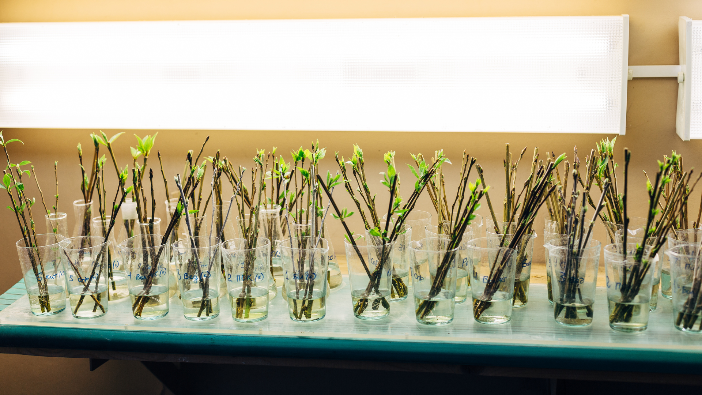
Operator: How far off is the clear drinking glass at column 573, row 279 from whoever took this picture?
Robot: That's 95.4 centimetres.
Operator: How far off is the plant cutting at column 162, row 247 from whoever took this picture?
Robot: That's 100.6 centimetres.
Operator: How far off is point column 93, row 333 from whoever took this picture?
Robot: That's 97.6 centimetres.
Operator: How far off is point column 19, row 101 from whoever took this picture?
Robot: That's 133.3 centimetres.
